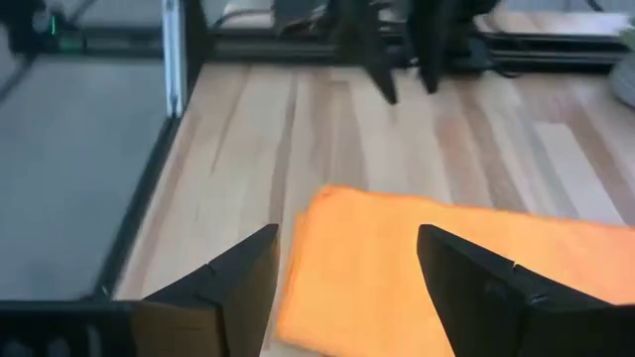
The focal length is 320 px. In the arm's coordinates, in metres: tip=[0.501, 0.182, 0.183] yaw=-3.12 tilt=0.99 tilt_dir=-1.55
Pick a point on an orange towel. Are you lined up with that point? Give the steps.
Orange towel: at (358, 308)
Spot straight below the gripper: (329, 340)
Offset right in the image ≈ 0.027 m
Offset up in the image ≈ 0.025 m
Image right, in the arm's axes = (cos(yaw), sin(yaw)) = (cos(-3.12), sin(-3.12)) = (-1.000, -0.022)
Image up, in the arm's axes = (-sin(yaw), cos(yaw)) = (0.022, -1.000)
Move = offset right * image right + offset up * image up = 0.027 * (-1.000, -0.022) + 0.025 * (0.022, -1.000) = (-0.026, -0.026) m
Goal = tip + move = (0.501, 0.182) + (-0.026, -0.026) = (0.475, 0.156) m
Length of the move = sqrt((-0.026)^2 + (-0.026)^2) = 0.037 m
Lined up (within 0.02 m)? 0.037 >= 0.02, so no
